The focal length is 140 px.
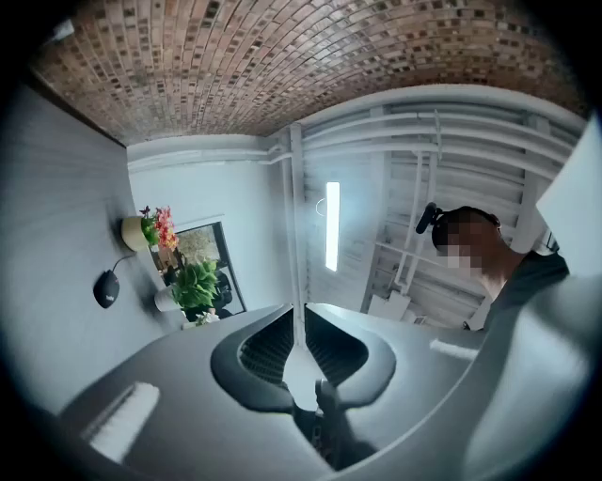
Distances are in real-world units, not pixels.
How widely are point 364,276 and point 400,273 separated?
62.9 centimetres

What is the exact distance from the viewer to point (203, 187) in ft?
5.986

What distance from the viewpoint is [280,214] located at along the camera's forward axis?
292.5cm

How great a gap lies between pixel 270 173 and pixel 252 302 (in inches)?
115.08

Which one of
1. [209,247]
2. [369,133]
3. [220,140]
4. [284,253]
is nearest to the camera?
[369,133]

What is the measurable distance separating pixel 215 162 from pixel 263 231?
1.522 metres

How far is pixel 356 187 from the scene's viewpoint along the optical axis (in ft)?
6.389

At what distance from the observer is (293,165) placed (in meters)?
2.039

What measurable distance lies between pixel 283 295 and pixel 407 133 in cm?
410.0

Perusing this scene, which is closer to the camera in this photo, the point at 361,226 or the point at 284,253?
the point at 361,226

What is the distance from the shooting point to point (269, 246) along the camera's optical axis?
9.806ft

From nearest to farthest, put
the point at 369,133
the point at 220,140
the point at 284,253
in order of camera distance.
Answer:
the point at 369,133 < the point at 220,140 < the point at 284,253

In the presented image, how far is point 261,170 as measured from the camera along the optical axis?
7.671 feet

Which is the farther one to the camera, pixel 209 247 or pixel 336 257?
pixel 209 247

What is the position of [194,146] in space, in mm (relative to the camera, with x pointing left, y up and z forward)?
(1592, 1352, 1585)

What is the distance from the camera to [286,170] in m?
2.185

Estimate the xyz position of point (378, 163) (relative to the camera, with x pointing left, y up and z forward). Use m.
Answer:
(-0.868, 0.834, 1.394)

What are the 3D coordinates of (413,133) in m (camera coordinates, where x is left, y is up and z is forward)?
(-0.999, 0.930, 0.907)

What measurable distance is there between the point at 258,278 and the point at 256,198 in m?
1.739

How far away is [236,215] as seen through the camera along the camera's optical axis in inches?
91.83

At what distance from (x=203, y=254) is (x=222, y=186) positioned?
1.282 m

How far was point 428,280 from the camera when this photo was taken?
1.499m
